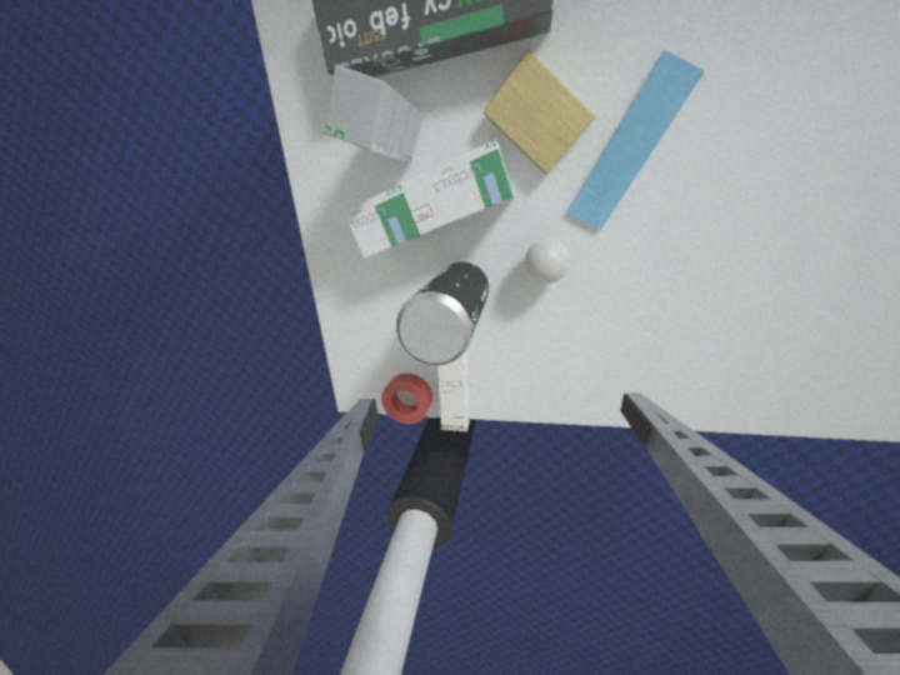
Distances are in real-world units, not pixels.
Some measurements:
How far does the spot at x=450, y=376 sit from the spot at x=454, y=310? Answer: 6 inches
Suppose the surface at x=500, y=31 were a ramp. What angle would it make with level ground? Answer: 89°
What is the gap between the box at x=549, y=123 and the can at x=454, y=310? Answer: 4 inches
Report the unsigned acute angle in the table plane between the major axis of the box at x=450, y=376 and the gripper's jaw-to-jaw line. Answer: 90°
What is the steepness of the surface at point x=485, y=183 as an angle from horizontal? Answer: 0°
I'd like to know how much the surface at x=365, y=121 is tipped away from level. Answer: 0°
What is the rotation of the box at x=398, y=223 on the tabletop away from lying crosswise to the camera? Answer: 22°
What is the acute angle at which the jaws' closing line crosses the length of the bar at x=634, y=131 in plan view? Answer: 61°
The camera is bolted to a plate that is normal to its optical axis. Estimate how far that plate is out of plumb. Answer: 66°
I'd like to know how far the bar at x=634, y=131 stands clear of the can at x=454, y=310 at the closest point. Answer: 4 inches
